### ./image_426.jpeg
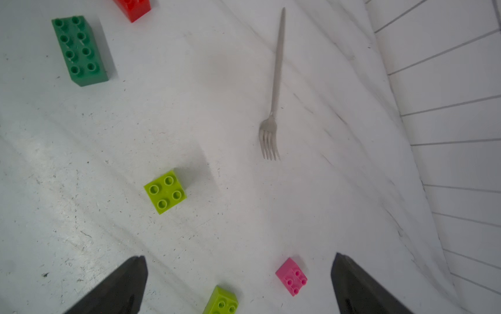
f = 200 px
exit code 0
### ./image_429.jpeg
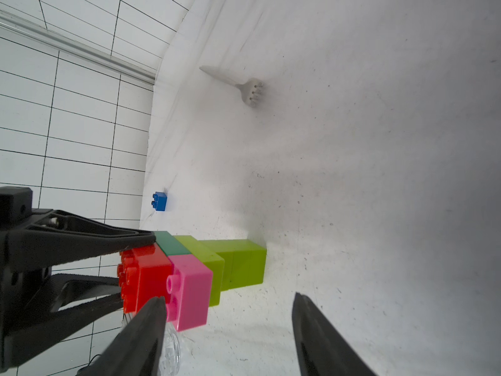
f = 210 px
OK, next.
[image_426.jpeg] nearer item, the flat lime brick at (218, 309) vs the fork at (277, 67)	The flat lime brick
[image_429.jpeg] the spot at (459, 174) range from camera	11 cm
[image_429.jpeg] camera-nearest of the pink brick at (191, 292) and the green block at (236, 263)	The pink brick
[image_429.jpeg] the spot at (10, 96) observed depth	49 cm
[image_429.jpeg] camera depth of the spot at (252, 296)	21 cm
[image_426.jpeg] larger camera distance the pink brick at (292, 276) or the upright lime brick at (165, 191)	The pink brick
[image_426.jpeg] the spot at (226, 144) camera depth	28 cm
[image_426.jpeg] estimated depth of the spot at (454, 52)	30 cm
